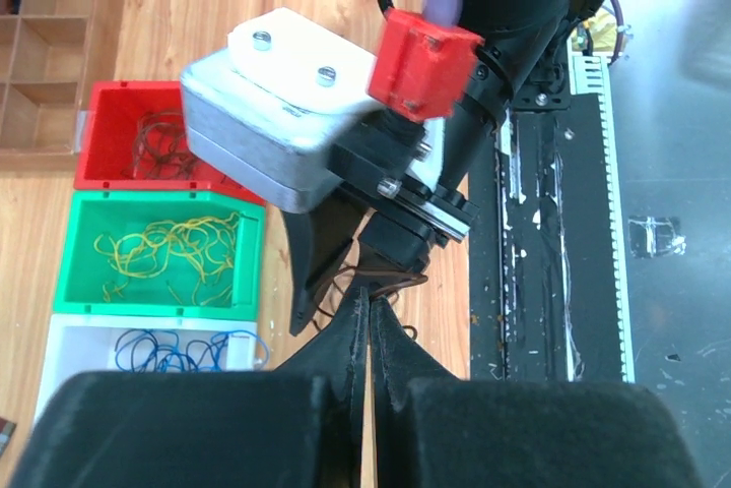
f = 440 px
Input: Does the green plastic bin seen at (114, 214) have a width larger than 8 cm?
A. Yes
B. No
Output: A
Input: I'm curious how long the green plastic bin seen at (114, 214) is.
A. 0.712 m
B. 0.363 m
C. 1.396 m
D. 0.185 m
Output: D
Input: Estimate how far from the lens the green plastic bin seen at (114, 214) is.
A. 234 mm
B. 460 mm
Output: B
